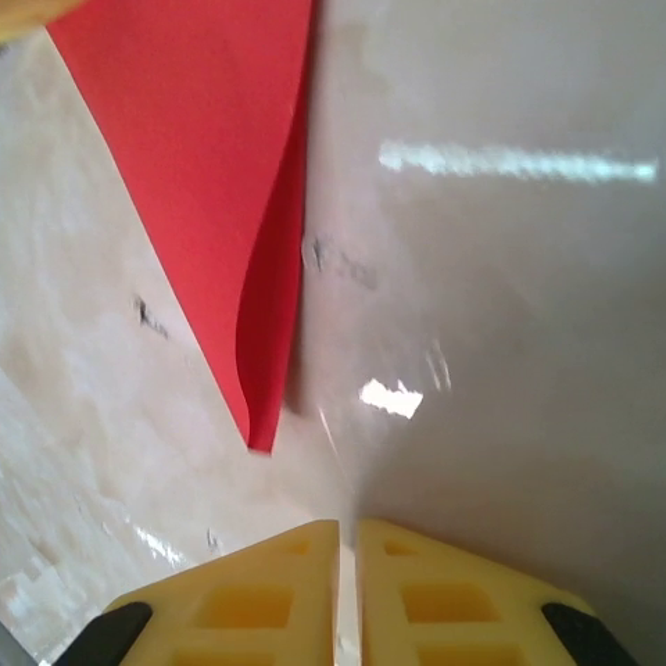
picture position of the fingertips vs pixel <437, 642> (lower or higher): higher
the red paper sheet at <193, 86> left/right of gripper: left
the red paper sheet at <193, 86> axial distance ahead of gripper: 2.3 cm
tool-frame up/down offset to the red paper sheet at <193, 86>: up: 7.1 cm
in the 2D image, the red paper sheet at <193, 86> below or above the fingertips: above
